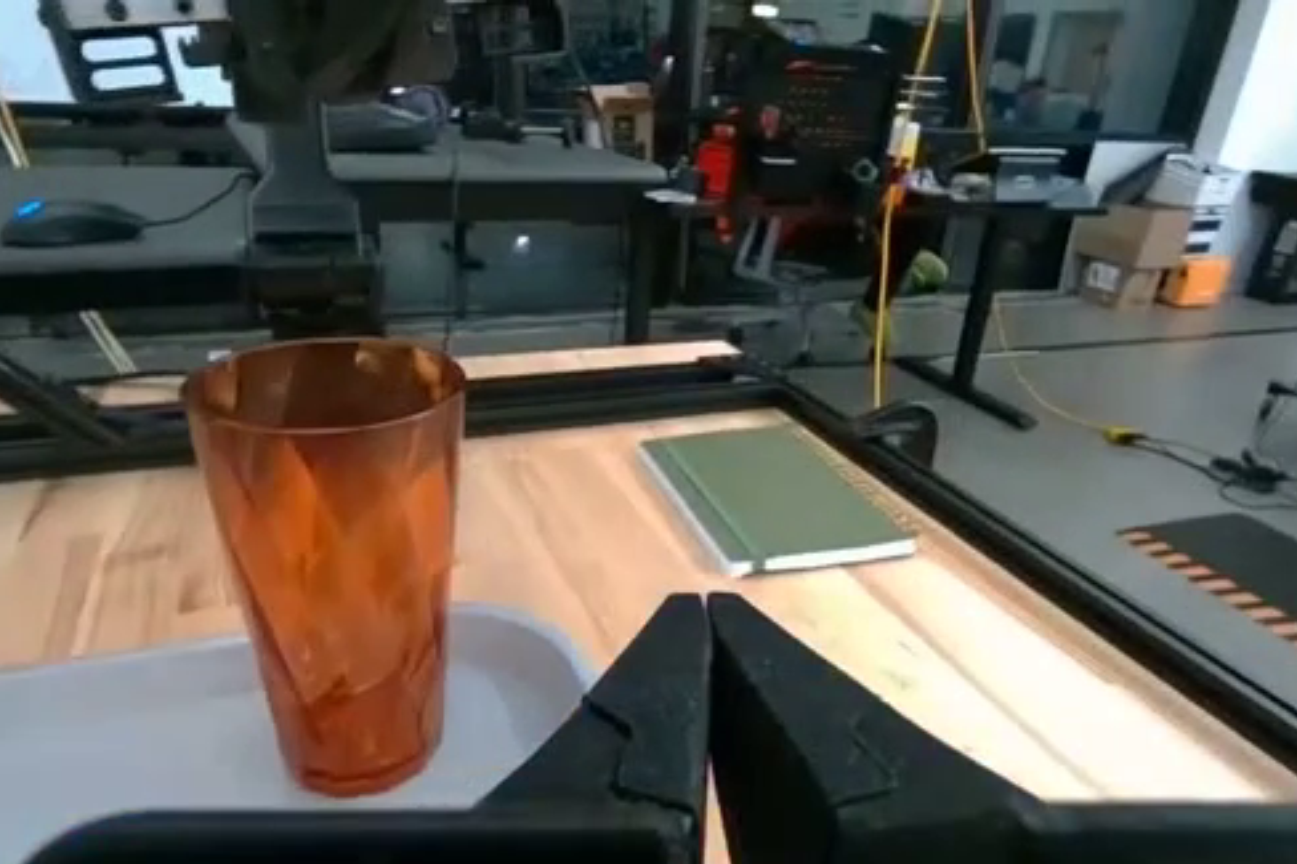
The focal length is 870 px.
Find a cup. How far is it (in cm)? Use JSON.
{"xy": [357, 522], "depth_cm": 27.2}
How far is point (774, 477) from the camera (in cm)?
59.4
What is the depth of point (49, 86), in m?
2.294
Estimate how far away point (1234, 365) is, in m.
4.079
